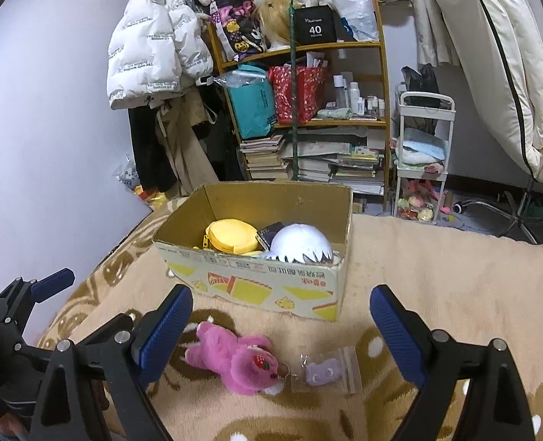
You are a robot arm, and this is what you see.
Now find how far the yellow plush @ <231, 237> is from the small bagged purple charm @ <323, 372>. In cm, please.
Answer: ~23.1 centimeters
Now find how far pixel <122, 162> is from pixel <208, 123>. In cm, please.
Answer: ~52.6 centimeters
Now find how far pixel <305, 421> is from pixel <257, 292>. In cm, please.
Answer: ~16.6 centimeters
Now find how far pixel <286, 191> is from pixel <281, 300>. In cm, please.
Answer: ~15.7 centimeters
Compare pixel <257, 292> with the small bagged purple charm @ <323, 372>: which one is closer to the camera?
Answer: the small bagged purple charm @ <323, 372>
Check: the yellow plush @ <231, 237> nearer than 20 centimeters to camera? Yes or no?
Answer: no
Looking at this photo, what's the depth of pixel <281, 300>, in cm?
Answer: ~27.1 centimeters
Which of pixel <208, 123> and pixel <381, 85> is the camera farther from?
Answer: pixel <208, 123>
